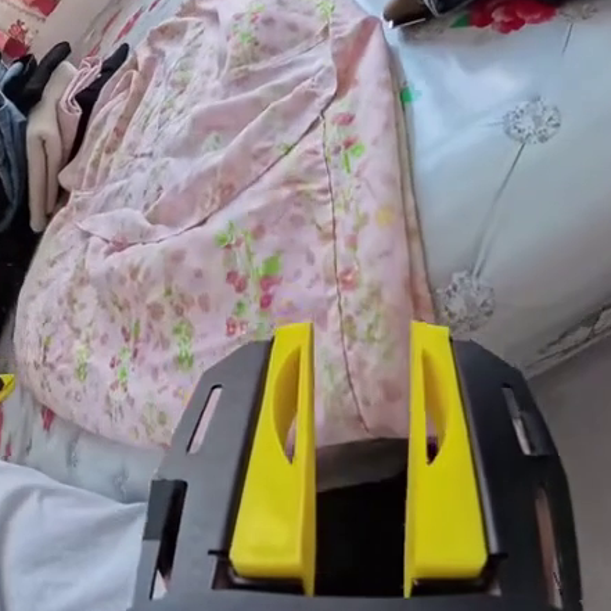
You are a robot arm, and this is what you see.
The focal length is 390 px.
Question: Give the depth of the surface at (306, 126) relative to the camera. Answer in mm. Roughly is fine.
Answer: 390

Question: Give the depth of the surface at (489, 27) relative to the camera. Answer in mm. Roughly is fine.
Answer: 283

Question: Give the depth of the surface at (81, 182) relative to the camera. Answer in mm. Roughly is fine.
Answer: 885

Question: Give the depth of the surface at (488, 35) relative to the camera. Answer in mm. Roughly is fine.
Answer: 282

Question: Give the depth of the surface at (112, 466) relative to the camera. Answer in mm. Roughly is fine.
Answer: 470

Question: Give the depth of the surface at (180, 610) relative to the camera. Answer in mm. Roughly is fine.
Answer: 46

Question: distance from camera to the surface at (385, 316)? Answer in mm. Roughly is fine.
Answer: 263

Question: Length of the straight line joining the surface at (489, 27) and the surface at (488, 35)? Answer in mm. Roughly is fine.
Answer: 13

